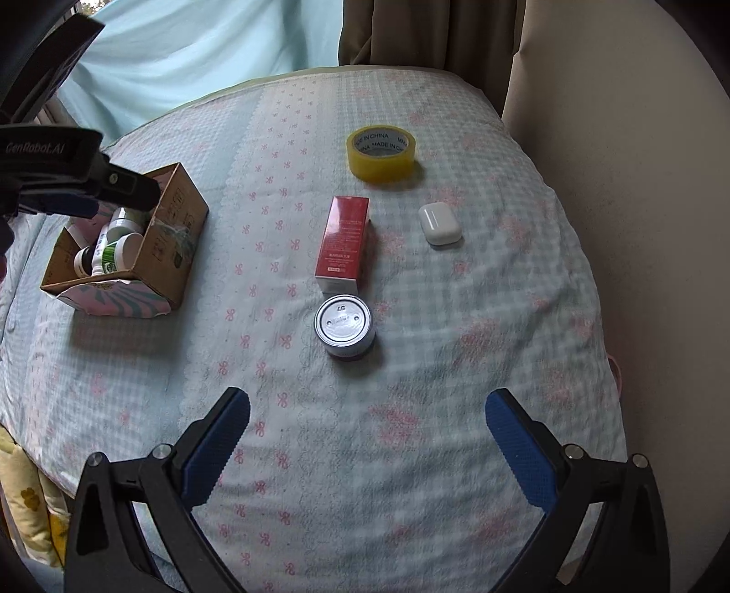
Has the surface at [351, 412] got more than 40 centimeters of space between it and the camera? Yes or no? no
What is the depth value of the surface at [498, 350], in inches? 9.9 inches, roughly.
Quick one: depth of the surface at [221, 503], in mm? 204 millimeters from the camera.
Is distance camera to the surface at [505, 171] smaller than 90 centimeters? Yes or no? yes
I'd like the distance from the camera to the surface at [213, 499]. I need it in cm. 20.6 centimeters.
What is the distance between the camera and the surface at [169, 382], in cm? It's about 25.6 centimeters away.
